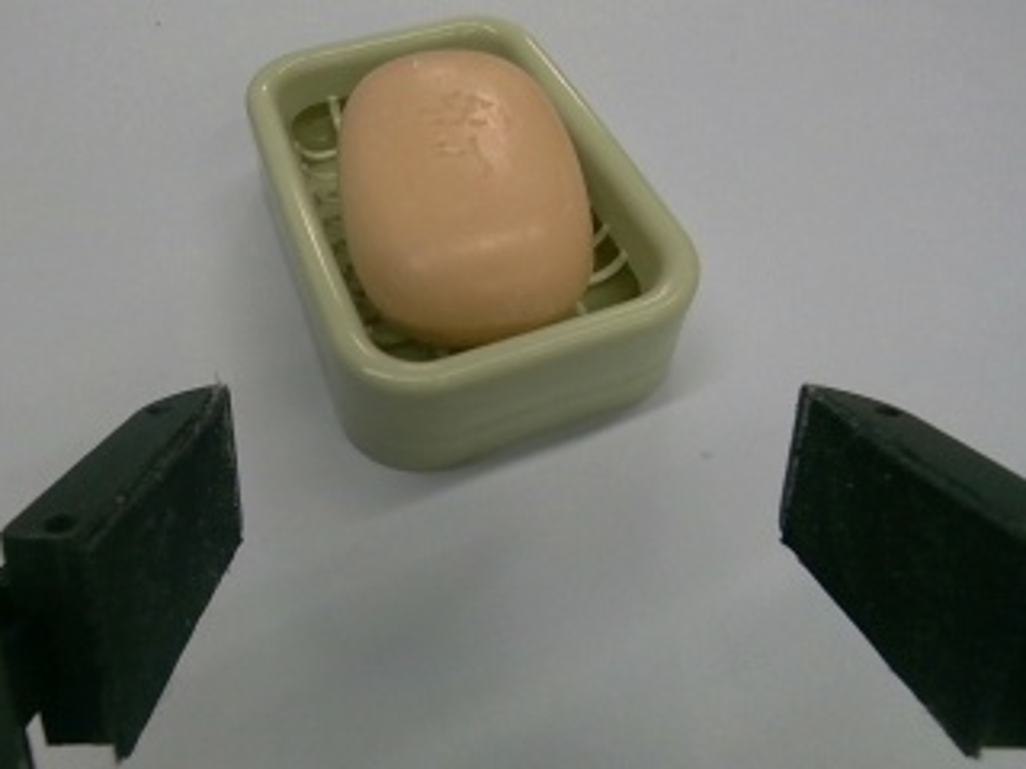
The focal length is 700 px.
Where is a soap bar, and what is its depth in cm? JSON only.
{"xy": [466, 213], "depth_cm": 14.8}
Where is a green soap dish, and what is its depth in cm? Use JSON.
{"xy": [437, 408], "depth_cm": 14.4}
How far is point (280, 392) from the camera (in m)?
0.176
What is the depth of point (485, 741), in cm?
13.3
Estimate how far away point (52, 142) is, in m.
0.230
